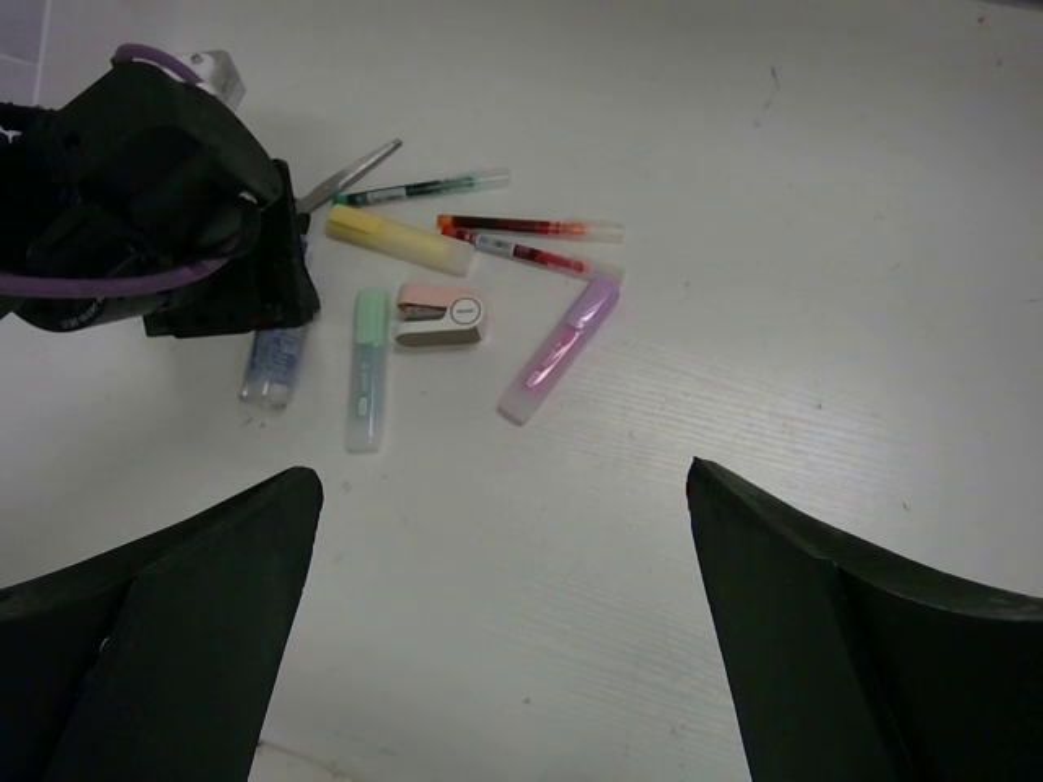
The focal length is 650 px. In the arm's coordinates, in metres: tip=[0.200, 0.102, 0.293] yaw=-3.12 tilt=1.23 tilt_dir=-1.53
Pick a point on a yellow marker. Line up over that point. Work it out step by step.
Yellow marker: at (382, 235)
Spot straight below the gripper: (547, 580)
Gap right in the image ≈ -0.117 m
Gap up in the image ≈ 0.249 m
Image right, in the arm's axes = (cos(yaw), sin(yaw)) = (cos(-3.12), sin(-3.12)) = (-1.000, -0.022)
Image up, in the arm's axes = (-sin(yaw), cos(yaw)) = (0.022, -1.000)
Move = gap right · image right + gap up · image up = -0.117 · (-1.000, -0.022) + 0.249 · (0.022, -1.000) = (0.122, -0.246) m
Target = tip + move = (0.200, 0.102) + (0.122, -0.246) = (0.322, -0.144) m
Length of the move = √(0.122² + (-0.246)²) = 0.275 m
Lined up to begin with (within 0.02 m)? 0.275 ≥ 0.02, so no
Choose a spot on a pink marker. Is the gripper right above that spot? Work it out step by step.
Pink marker: at (595, 302)
Spot straight below the gripper: (547, 580)
Gap right in the image ≈ 0.040 m
Gap up in the image ≈ 0.184 m
Image right, in the arm's axes = (cos(yaw), sin(yaw)) = (cos(-3.12), sin(-3.12)) = (-1.000, -0.022)
Image up, in the arm's axes = (-sin(yaw), cos(yaw)) = (0.022, -1.000)
Move = gap right · image right + gap up · image up = 0.040 · (-1.000, -0.022) + 0.184 · (0.022, -1.000) = (-0.036, -0.185) m
Target = tip + move = (0.200, 0.102) + (-0.036, -0.185) = (0.164, -0.083) m
Length of the move = √((-0.036)² + (-0.185)²) = 0.188 m
Lined up (within 0.02 m)? 0.188 ≥ 0.02, so no
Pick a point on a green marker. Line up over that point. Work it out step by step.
Green marker: at (497, 178)
Spot straight below the gripper: (547, 580)
Gap right in the image ≈ -0.030 m
Gap up in the image ≈ 0.302 m
Image right, in the arm's axes = (cos(yaw), sin(yaw)) = (cos(-3.12), sin(-3.12)) = (-1.000, -0.022)
Image up, in the arm's axes = (-sin(yaw), cos(yaw)) = (0.022, -1.000)
Move = gap right · image right + gap up · image up = -0.030 · (-1.000, -0.022) + 0.302 · (0.022, -1.000) = (0.037, -0.301) m
Target = tip + move = (0.200, 0.102) + (0.037, -0.301) = (0.237, -0.199) m
Length of the move = √(0.037² + (-0.301)²) = 0.303 m
Lined up to begin with (within 0.02 m)? 0.303 ≥ 0.02, so no
